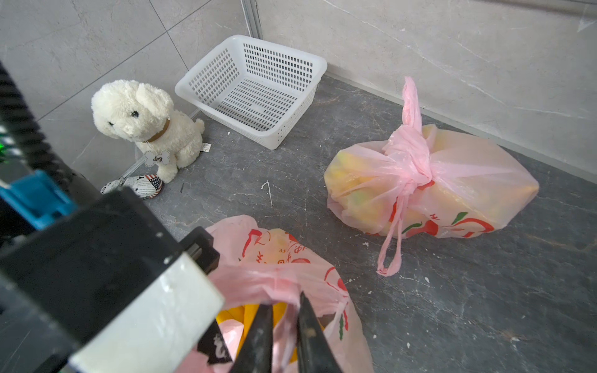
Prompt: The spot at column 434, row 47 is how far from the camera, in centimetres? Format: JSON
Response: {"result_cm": 43.8}

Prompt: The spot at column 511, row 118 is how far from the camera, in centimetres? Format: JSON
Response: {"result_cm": 43.4}

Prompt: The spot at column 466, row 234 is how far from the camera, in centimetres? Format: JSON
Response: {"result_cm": 32.9}

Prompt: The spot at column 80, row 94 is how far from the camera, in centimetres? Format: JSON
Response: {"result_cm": 48.7}

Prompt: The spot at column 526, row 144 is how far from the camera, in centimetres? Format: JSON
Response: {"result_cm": 44.4}

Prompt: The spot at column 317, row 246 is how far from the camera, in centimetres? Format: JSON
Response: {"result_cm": 42.1}

